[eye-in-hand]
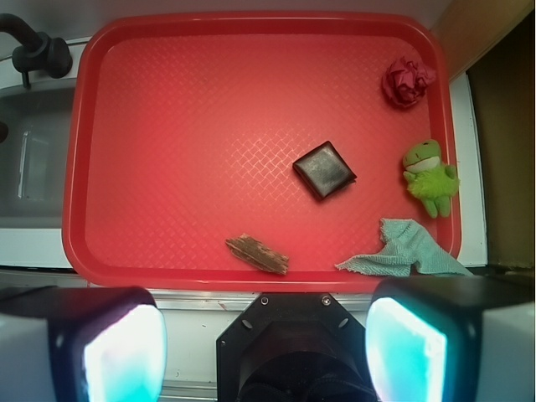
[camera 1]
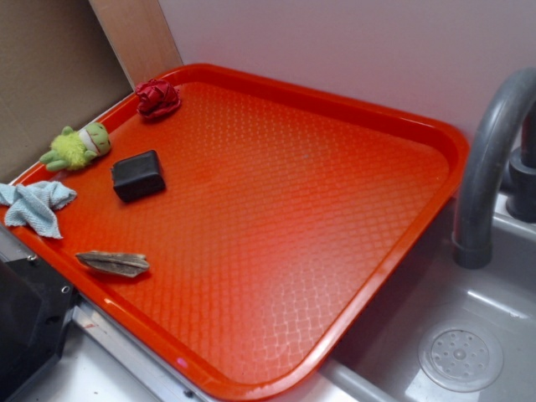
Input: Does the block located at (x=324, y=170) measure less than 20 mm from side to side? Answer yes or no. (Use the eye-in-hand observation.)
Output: No
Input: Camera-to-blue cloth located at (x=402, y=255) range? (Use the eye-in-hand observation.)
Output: 276 mm
